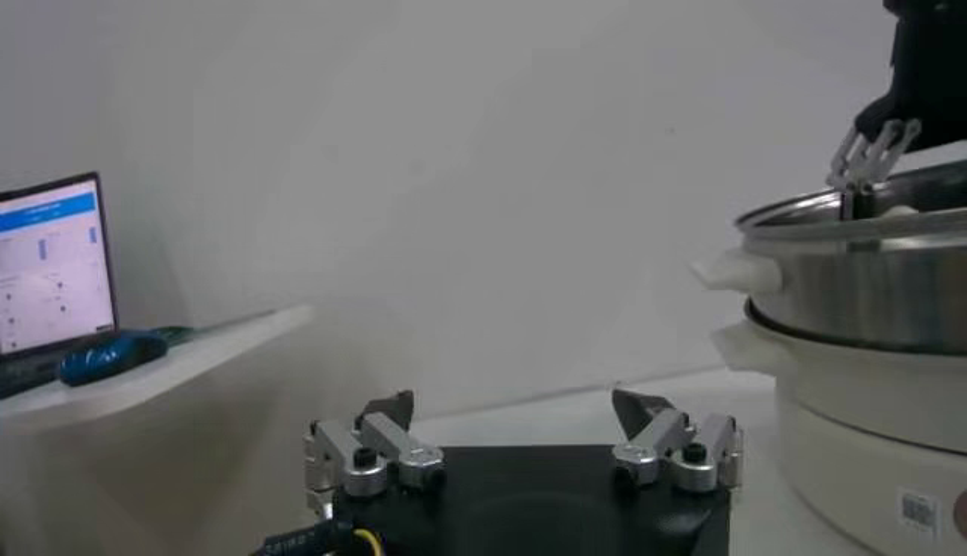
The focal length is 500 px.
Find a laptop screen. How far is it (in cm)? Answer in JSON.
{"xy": [53, 263], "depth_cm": 70.8}
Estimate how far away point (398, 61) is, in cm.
68.5
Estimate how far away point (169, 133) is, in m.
0.754
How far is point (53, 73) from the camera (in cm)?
77.1
